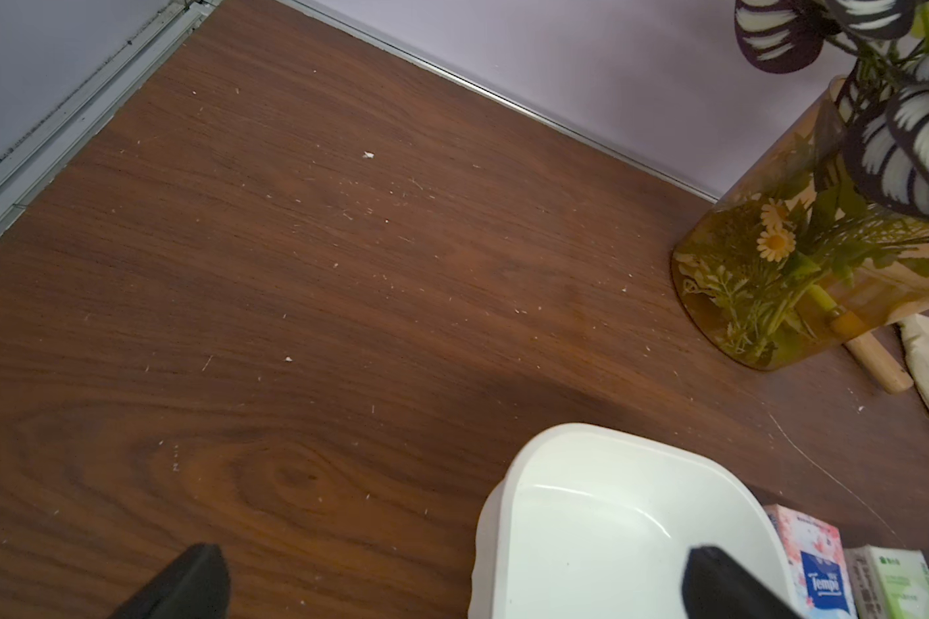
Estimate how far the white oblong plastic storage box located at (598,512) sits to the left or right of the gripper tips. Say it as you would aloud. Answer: Right eight centimetres
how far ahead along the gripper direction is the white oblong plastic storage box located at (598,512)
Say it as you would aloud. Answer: Thirteen centimetres
